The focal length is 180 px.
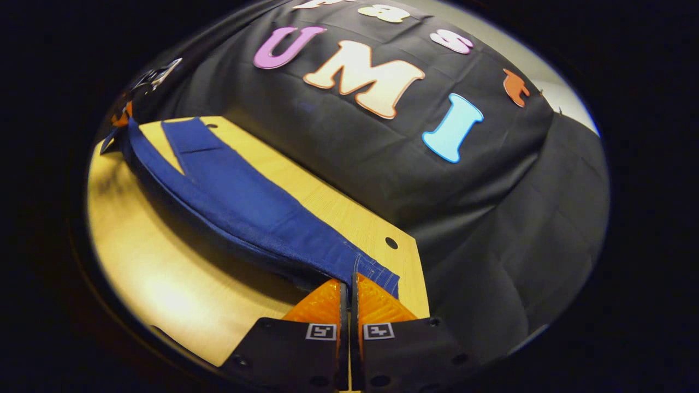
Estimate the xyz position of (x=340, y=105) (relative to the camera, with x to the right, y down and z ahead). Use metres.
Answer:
(-0.032, -0.363, 0.500)

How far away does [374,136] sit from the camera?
1.775 ft

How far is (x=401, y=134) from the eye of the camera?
52.7 cm

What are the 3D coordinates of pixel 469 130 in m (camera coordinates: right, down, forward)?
(0.449, -0.301, 0.488)

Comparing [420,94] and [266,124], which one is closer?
[420,94]

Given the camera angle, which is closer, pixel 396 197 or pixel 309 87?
pixel 309 87

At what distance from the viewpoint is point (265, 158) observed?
516 millimetres

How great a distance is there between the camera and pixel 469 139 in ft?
1.651

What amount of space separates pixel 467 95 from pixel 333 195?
687 mm

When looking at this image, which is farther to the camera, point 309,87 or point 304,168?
point 304,168

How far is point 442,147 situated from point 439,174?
0.117 meters

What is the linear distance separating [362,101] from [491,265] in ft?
2.892

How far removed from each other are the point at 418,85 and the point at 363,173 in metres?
0.425

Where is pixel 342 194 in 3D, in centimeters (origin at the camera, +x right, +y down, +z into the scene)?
(-2.8, -2.9, 65.7)

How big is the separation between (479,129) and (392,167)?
40.7 centimetres

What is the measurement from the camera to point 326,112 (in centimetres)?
51.7

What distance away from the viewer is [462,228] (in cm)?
70.8

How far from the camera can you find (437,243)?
758 mm

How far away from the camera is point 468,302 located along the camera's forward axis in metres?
0.482

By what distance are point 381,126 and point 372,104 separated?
92mm

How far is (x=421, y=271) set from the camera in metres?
0.521
